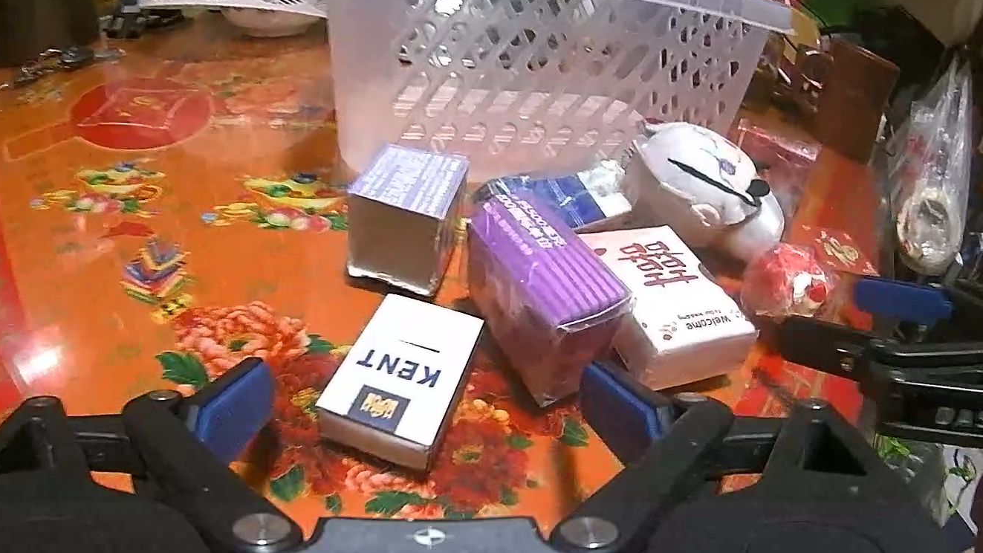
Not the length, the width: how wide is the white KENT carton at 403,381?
Maybe 1.5 inches.
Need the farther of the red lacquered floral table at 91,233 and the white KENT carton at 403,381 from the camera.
The red lacquered floral table lies farther out.
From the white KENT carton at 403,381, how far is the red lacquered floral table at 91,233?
Looks like 7.4 inches.
